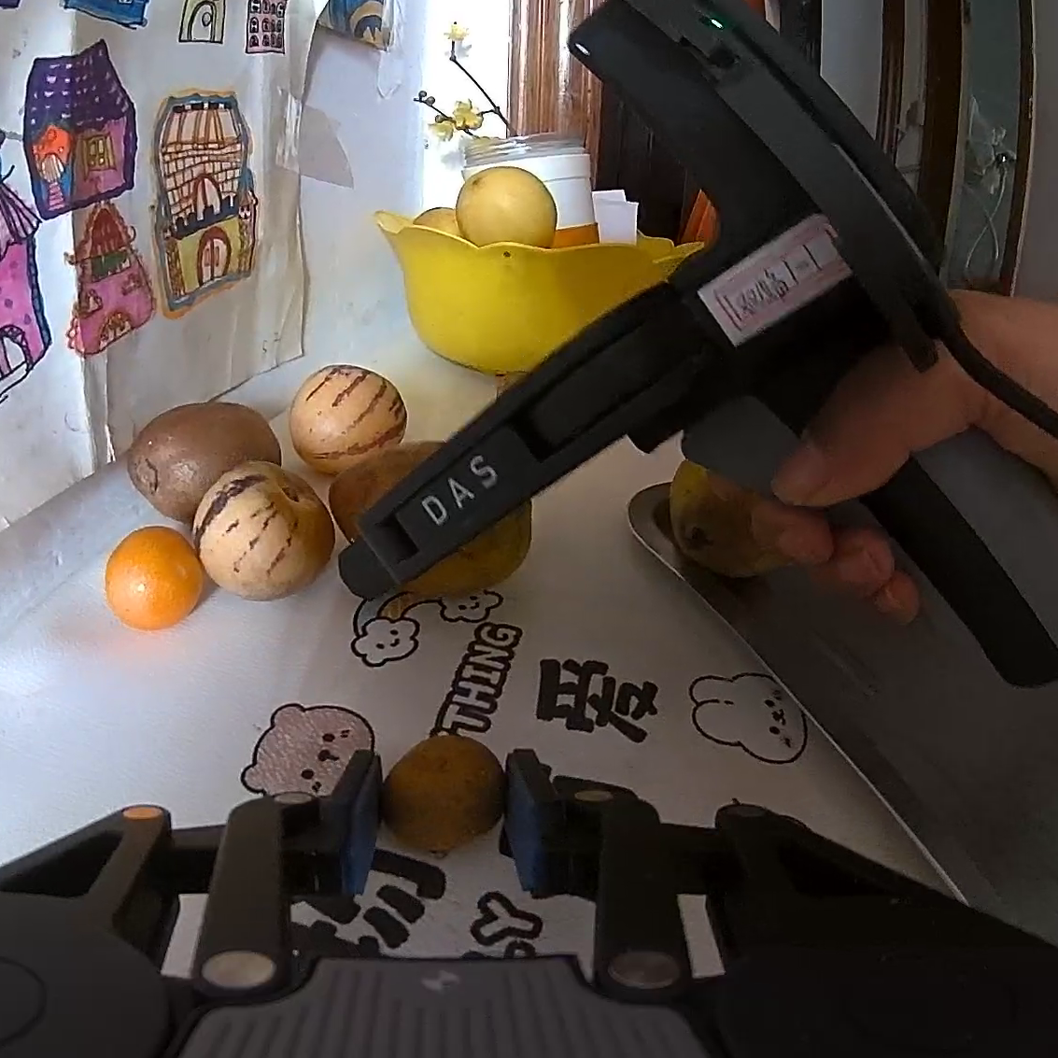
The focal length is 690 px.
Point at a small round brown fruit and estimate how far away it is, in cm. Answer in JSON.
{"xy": [443, 785], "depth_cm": 14.0}
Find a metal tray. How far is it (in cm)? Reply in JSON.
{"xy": [950, 729], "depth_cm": 18.6}
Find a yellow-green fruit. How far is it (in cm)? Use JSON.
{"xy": [716, 524], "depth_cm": 22.6}
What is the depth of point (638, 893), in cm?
7.3
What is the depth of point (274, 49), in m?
0.261
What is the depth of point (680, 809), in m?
0.168
